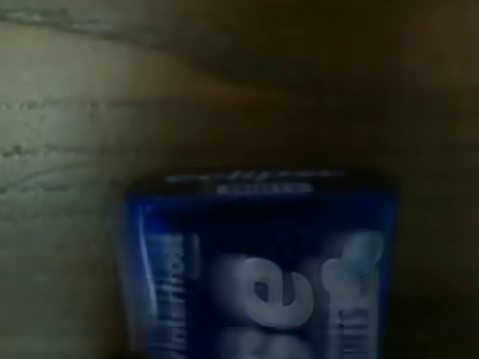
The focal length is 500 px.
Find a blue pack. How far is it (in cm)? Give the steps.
Pixel: (261, 316)
Endpoints: (134, 328), (383, 328)
Size in pixels = 383 - 134 = 249 px
Real size ≈ 3.5 cm
Distance = focal length * real size / size in pixels = 500 * 3.5 / 249 = 7.0 cm
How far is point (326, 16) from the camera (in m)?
0.082
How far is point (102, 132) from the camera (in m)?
0.084
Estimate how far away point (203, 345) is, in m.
0.070
